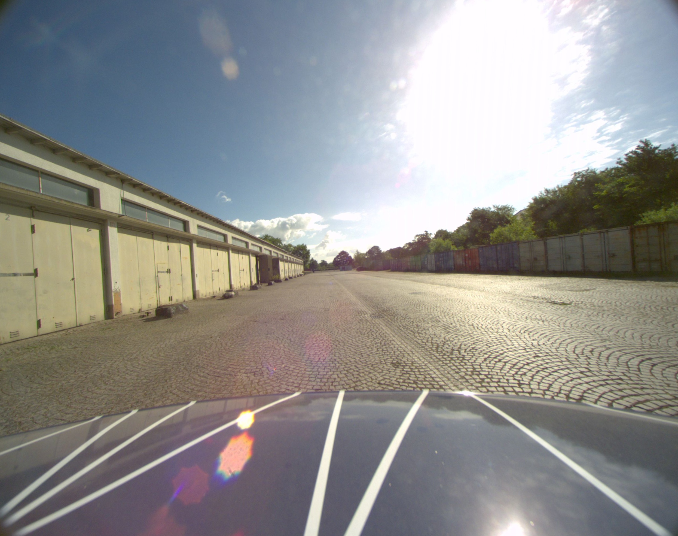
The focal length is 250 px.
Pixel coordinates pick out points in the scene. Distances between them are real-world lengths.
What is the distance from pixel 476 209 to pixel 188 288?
59741 millimetres

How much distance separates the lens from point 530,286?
13004 mm

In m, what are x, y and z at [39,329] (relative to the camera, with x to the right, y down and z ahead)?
(-8.38, 1.72, 7.10)

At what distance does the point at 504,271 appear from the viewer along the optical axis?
22.0 metres

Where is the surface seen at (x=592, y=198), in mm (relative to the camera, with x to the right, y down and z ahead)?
(34950, -9541, 33516)

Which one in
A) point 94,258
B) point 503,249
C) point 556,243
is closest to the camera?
point 94,258

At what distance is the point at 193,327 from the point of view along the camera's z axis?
311 inches

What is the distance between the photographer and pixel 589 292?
10.0 meters

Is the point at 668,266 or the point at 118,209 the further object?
the point at 668,266

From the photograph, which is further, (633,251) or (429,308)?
(633,251)

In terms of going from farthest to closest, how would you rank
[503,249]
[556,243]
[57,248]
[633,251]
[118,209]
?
[503,249], [556,243], [633,251], [118,209], [57,248]

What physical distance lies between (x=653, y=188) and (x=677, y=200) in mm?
5396

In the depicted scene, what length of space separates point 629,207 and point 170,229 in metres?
46.1

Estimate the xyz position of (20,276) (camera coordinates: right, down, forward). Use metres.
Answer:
(-8.49, 0.22, 6.76)

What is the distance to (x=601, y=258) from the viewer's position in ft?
46.7

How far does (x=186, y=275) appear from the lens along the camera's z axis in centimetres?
1455

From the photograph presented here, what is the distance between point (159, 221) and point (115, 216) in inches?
112

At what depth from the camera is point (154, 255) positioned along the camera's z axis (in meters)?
12.1

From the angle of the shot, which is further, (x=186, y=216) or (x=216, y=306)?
(x=186, y=216)

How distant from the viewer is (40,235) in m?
7.28

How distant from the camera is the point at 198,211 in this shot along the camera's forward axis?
51.1 feet

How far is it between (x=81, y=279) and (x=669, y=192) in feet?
147

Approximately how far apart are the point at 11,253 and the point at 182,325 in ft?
14.4
